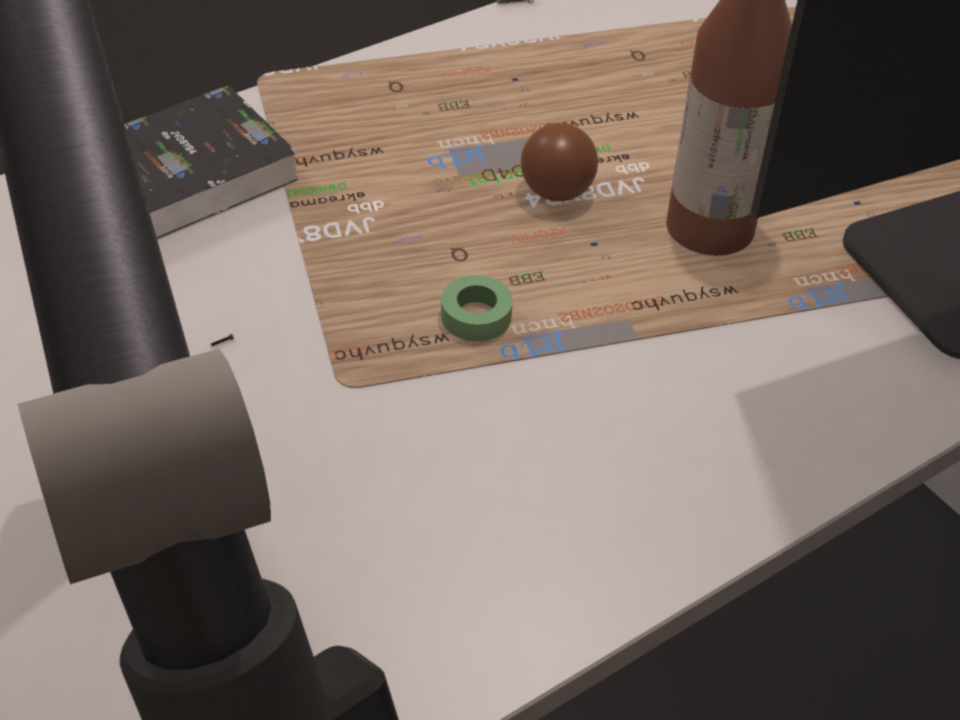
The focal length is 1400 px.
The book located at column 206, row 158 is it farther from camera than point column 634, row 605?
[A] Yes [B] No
[A]
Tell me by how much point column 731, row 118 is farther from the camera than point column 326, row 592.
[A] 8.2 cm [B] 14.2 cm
[B]
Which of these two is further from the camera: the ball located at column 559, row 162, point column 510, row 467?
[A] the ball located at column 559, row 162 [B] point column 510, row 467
[A]
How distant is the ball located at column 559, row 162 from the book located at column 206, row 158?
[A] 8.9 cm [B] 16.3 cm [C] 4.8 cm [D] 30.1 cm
[D]
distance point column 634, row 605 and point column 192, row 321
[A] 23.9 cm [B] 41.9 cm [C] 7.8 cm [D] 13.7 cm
[B]
